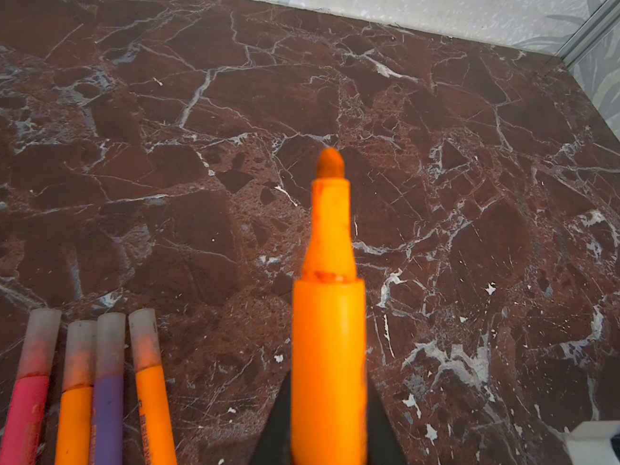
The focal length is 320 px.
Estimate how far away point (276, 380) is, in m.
0.227
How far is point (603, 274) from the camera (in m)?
0.380
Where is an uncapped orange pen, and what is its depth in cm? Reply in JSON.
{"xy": [328, 318], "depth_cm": 5.9}
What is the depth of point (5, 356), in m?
0.190
